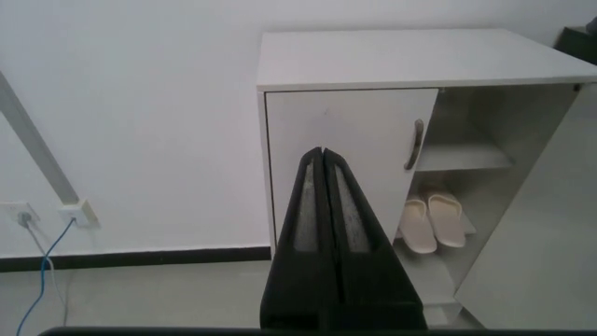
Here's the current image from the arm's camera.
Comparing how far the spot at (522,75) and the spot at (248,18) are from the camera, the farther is the spot at (248,18).
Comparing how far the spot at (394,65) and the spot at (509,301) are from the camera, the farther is the spot at (509,301).
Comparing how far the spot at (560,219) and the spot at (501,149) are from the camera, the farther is the spot at (501,149).
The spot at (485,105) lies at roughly 785 mm from the camera.
